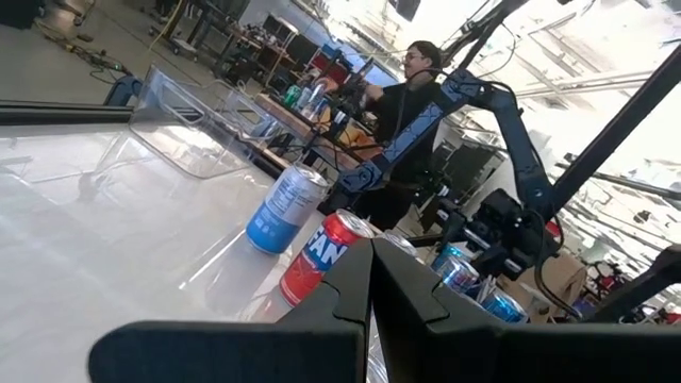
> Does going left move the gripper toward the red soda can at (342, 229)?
yes
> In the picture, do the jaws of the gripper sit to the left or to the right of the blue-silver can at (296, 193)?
right
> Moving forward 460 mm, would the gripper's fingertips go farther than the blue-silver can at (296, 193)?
yes
